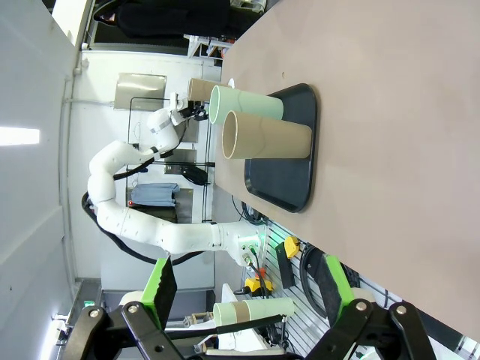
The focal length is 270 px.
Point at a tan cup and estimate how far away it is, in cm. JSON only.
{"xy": [250, 135], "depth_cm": 43.9}
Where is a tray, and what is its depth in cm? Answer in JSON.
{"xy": [280, 181], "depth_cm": 61.8}
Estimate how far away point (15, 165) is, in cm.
212.5
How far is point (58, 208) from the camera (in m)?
3.49
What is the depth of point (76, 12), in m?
2.96
